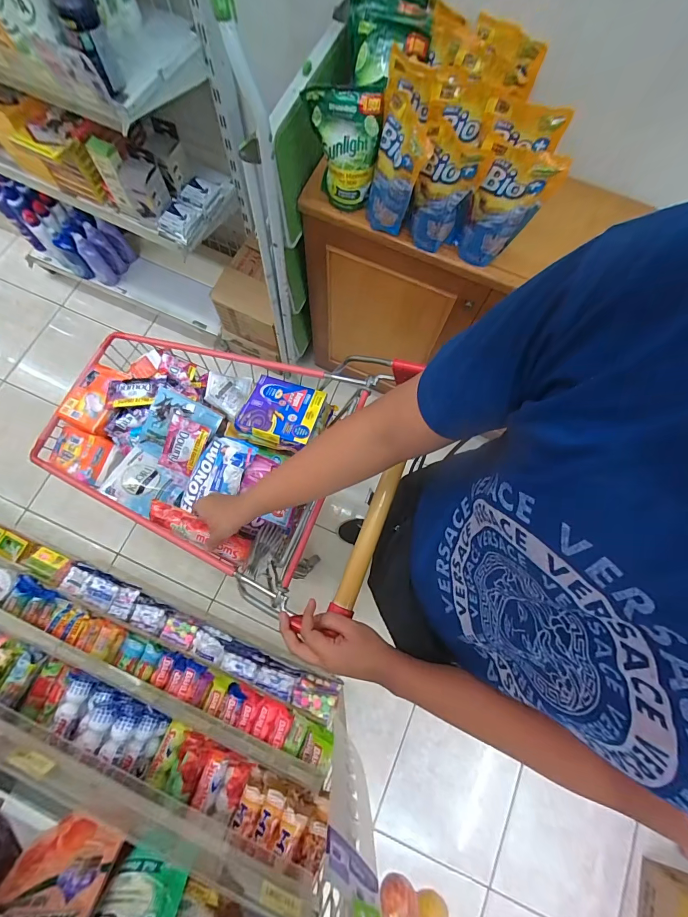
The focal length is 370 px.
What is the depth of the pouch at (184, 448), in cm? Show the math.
Endpoints: (195, 421), (170, 470)
Actual size ≈ 10.7 cm
Size in the image = √((195 − 170)² + (470 − 421)²) = 55 px
Depth = focal length × actual size / size in the image = 370 × 10.7 / 55 = 72.0 cm
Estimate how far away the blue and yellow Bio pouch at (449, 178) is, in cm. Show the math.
Endpoints: (461, 141), (420, 250)
Actual size ≈ 22.7 cm
Size in the image = √((461 − 420)² + (250 − 141)²) = 116 px
Depth = focal length × actual size / size in the image = 370 × 22.7 / 116 = 72.4 cm
